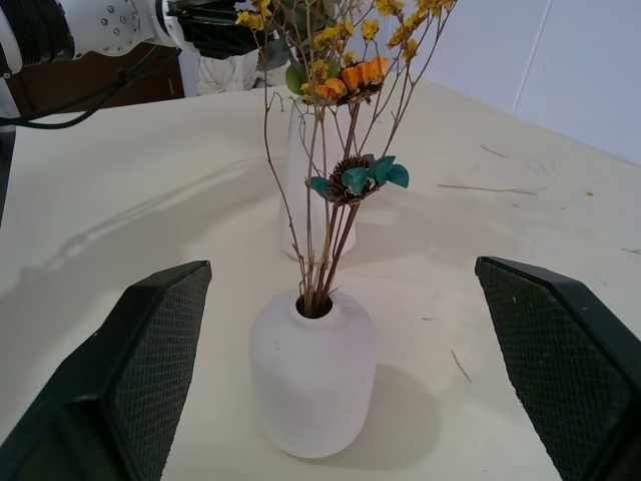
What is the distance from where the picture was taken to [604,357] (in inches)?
2.36

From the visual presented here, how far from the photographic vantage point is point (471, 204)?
46.8 cm

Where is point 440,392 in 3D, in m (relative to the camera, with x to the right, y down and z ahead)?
(0.088, 0.106, 0.271)

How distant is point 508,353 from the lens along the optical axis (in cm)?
8.8

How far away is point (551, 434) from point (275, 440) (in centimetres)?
19.5

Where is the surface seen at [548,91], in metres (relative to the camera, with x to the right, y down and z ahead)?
(0.395, -0.249, 0.654)

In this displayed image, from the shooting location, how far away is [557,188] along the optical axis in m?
0.506

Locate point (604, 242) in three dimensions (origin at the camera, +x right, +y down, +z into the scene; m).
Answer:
(0.312, 0.003, 0.416)

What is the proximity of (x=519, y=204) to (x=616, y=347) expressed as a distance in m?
0.461

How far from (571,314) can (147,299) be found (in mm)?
76

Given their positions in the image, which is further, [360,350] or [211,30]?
[211,30]

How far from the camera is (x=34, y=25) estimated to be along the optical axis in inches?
11.16

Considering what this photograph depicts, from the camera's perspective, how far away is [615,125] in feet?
1.916

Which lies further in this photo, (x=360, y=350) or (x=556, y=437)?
(x=360, y=350)

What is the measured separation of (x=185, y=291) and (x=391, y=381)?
0.747 ft

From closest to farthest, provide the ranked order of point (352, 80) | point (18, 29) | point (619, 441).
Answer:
1. point (619, 441)
2. point (352, 80)
3. point (18, 29)

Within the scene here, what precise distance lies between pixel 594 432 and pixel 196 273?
0.080 m

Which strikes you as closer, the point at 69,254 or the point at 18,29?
the point at 18,29

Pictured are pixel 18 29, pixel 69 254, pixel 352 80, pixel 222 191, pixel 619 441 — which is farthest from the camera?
pixel 222 191

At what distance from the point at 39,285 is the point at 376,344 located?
31.0 cm

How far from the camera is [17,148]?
560 millimetres

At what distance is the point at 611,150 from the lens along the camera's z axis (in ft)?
1.959

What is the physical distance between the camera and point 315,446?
22.1 cm
